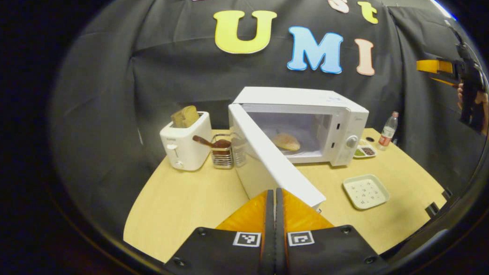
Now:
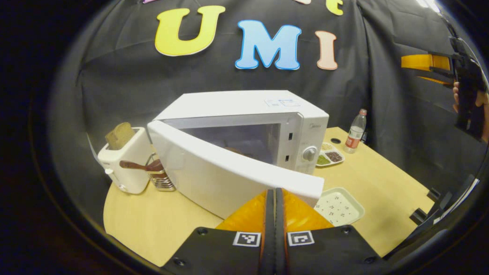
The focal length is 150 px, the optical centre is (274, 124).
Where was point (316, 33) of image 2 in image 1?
[355, 40]
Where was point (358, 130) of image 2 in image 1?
[390, 130]
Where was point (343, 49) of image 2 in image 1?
[379, 56]
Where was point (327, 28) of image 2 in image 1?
[365, 36]
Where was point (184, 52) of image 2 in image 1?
[243, 50]
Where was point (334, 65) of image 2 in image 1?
[372, 71]
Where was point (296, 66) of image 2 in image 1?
[339, 71]
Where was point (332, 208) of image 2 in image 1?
[364, 191]
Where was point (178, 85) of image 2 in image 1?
[236, 79]
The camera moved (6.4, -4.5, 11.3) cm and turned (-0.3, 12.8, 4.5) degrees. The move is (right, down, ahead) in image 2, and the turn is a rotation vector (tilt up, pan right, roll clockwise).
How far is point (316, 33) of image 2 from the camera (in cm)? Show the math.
Same point in image 1: (355, 40)
Lens distortion: too large to triangulate
Depth ≈ 76.9 cm
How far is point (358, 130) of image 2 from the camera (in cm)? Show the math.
Same point in image 1: (390, 130)
Lens distortion: too large to triangulate
Depth ≈ 60.9 cm
